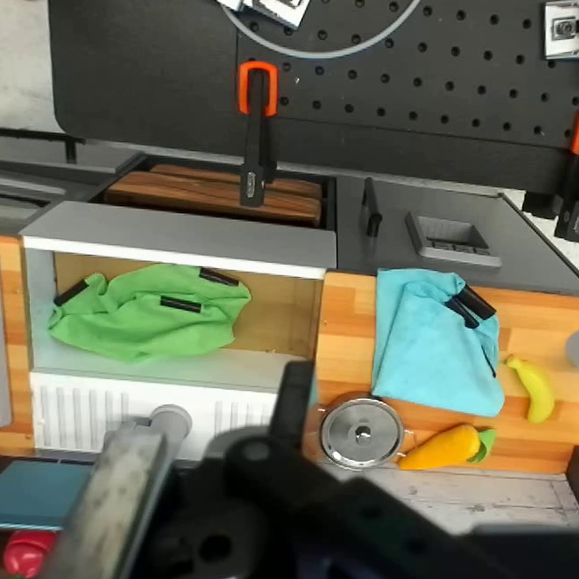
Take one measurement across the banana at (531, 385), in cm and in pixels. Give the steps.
True span: about 7.9 cm
Opposite edges: (520, 359), (546, 419)
Span in pixels = sqrt((546 - 520)^2 + (419 - 359)^2) = 65 px
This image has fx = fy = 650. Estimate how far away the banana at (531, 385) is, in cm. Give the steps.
Depth = focal length * true span / span in pixels = 650 * 7.9 / 65 = 79.0 cm
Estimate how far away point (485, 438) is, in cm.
79.6
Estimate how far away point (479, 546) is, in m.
0.101
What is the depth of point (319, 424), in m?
0.801
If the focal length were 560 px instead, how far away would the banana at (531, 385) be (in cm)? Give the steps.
Depth = focal length * true span / span in pixels = 560 * 7.9 / 65 = 68.1 cm
